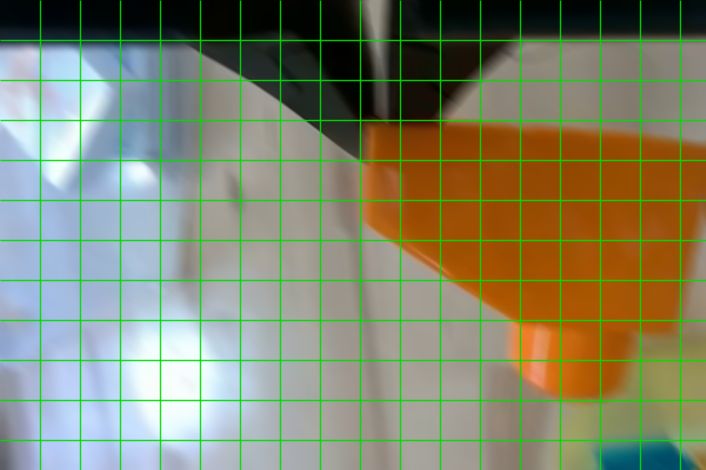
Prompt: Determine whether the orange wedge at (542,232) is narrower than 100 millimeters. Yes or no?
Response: yes

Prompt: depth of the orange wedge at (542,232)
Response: approximately 90 millimeters

